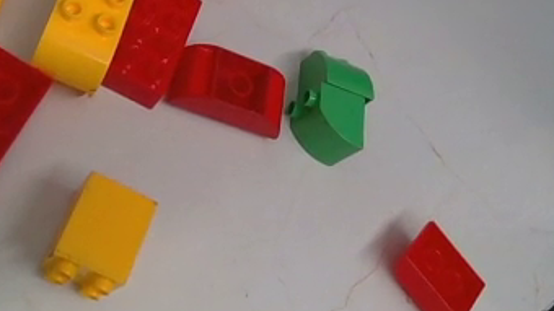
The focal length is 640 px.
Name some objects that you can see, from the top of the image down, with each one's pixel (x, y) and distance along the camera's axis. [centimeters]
red toy brick: [212, 82]; 32.1 cm
green toy brick: [326, 114]; 33.7 cm
yellow toy brick: [98, 246]; 25.6 cm

